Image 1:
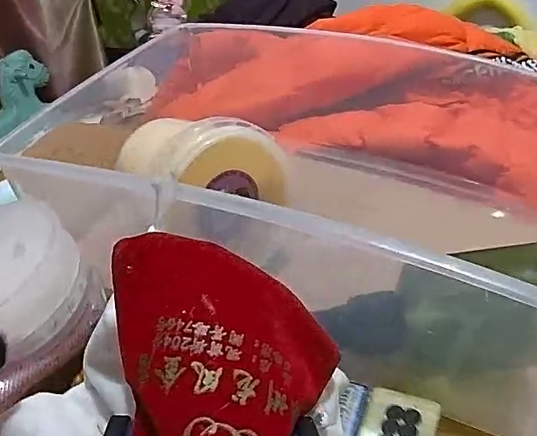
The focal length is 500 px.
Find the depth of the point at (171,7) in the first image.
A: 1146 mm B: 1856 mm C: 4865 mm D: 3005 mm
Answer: A: 1146 mm
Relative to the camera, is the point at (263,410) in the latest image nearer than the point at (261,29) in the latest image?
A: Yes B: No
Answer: A: Yes
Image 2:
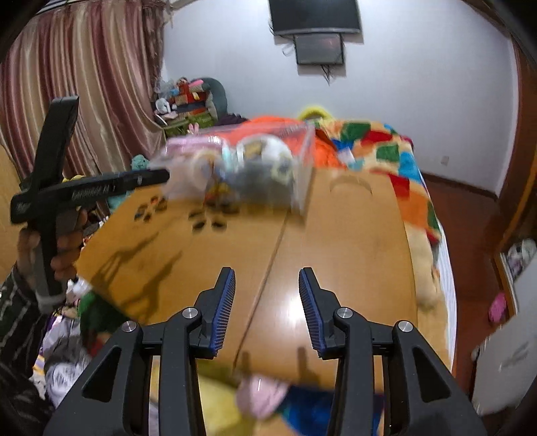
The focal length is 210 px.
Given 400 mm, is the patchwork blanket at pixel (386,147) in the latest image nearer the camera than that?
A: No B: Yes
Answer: A: No
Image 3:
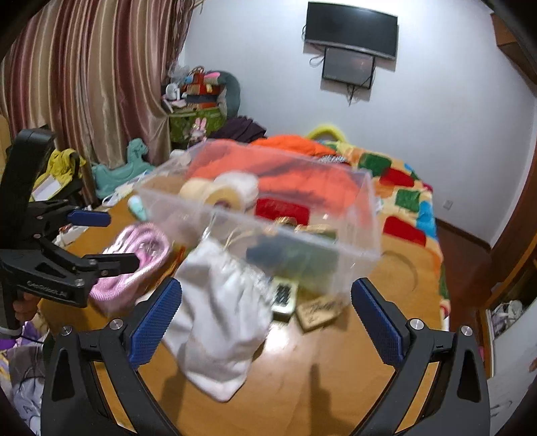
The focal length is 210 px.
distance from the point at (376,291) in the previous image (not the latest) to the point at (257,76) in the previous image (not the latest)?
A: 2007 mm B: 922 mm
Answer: A: 2007 mm
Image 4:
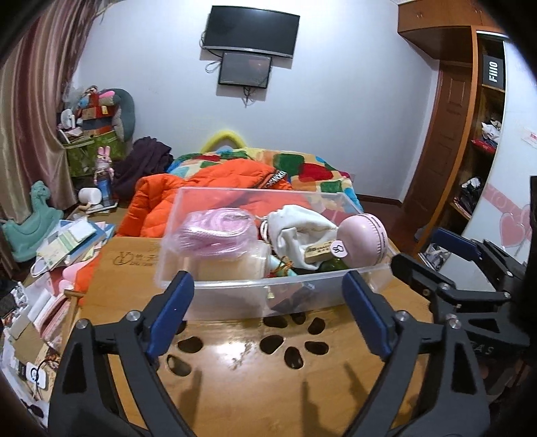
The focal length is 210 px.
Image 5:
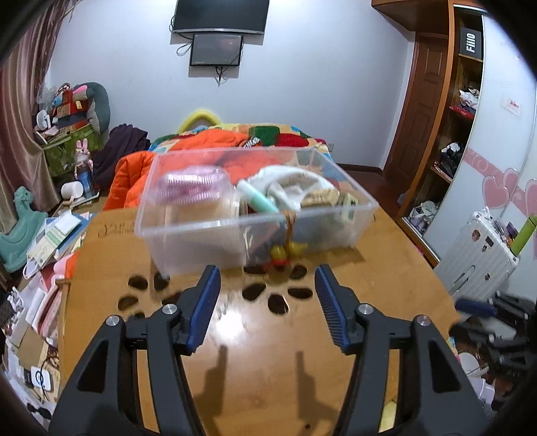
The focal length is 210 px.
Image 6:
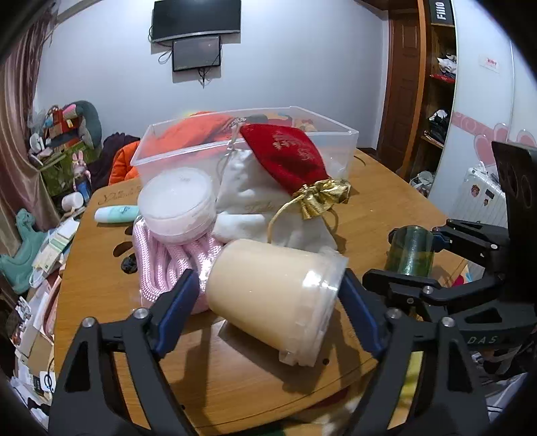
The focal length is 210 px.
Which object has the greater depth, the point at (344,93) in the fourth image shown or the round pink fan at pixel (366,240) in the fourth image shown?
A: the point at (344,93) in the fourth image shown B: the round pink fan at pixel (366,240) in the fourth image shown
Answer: A: the point at (344,93) in the fourth image shown
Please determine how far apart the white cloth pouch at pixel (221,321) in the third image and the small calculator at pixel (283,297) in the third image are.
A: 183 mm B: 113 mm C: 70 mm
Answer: C: 70 mm
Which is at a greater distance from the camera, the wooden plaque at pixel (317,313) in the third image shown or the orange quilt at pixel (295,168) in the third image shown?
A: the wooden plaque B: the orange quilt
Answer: B: the orange quilt
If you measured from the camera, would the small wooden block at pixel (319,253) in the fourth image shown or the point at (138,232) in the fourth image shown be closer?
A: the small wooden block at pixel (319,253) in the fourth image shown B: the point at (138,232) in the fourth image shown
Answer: A: the small wooden block at pixel (319,253) in the fourth image shown
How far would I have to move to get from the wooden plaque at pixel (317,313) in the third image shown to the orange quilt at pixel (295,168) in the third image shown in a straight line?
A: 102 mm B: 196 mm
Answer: B: 196 mm
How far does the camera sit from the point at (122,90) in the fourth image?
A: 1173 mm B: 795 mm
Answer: A: 1173 mm
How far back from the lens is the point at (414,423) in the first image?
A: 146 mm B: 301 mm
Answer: A: 146 mm
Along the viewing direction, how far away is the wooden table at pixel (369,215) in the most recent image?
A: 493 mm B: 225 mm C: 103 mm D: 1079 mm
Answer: B: 225 mm
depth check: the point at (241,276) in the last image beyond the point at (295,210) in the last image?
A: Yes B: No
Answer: B: No
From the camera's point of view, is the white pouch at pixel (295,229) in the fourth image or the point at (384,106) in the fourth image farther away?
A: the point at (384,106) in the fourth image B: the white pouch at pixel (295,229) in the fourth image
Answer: A: the point at (384,106) in the fourth image
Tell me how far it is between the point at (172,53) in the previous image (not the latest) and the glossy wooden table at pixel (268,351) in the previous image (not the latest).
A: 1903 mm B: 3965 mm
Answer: A: 1903 mm
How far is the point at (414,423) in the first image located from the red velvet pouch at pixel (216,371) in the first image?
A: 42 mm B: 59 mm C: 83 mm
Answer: C: 83 mm
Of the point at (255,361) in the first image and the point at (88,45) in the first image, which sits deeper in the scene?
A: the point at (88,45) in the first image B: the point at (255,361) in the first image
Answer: A: the point at (88,45) in the first image
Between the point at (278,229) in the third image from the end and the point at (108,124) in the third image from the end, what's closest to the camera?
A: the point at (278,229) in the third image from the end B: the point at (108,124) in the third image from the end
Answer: A: the point at (278,229) in the third image from the end
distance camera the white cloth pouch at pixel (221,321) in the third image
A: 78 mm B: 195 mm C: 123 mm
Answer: C: 123 mm
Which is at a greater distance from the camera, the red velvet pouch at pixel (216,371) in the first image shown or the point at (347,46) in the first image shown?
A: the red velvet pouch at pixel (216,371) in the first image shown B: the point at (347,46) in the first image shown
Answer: B: the point at (347,46) in the first image shown
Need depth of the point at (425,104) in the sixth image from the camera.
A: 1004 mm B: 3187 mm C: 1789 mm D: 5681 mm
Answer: A: 1004 mm
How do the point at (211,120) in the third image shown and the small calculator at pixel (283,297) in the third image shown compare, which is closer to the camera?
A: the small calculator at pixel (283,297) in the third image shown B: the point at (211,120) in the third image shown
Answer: A: the small calculator at pixel (283,297) in the third image shown
